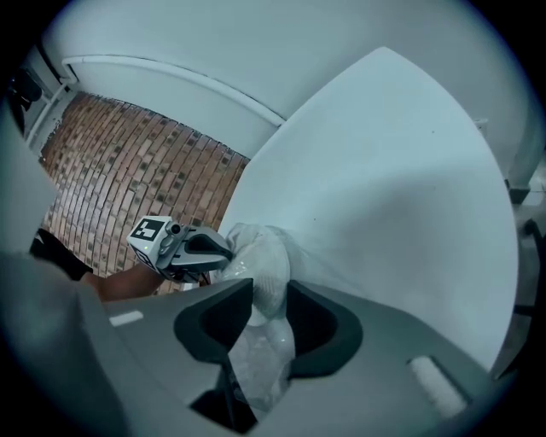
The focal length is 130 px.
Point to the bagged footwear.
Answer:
(260,265)

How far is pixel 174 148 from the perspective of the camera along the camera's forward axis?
61.3 centimetres

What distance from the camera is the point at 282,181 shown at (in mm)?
215

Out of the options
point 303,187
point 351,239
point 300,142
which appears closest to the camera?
point 351,239

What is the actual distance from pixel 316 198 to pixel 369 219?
2.44 inches

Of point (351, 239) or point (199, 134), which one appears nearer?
point (351, 239)

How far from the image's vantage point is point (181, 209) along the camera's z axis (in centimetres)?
65.0

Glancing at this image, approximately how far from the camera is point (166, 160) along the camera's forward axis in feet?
1.960

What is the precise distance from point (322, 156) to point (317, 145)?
3.2 centimetres

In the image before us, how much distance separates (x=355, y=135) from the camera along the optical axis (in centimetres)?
10.7

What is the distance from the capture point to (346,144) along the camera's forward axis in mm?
115

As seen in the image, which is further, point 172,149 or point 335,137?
point 172,149

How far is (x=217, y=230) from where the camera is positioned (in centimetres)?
69.7

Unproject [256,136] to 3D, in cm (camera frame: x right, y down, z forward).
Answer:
(-8.0, -42.2, 59.6)

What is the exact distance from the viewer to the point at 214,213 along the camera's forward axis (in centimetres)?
74.3

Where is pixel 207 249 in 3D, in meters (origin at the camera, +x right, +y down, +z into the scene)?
(-0.121, 0.059, 0.226)

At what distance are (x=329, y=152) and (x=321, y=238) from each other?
0.103 meters

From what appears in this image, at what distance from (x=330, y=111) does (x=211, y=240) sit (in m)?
0.303
